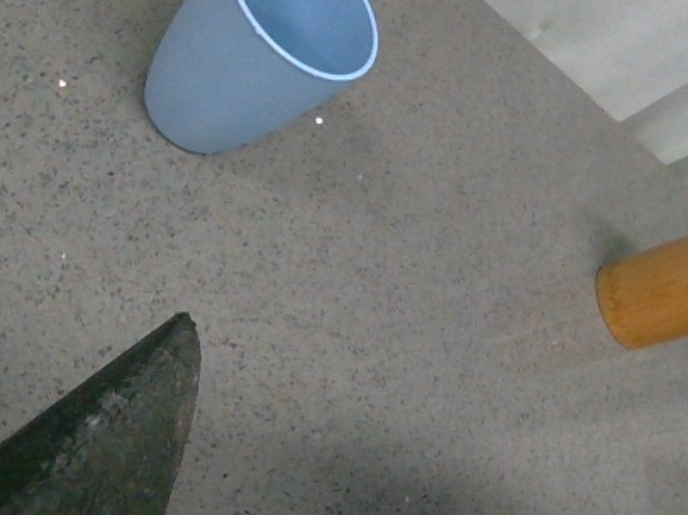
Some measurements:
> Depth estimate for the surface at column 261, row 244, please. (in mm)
363 millimetres
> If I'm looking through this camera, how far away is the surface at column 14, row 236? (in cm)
28.3 centimetres
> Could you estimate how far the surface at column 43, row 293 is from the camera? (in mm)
283 millimetres
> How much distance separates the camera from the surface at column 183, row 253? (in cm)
33.0 centimetres
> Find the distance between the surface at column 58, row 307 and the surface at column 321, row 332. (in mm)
133 millimetres
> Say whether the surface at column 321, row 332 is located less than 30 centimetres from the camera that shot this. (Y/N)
N
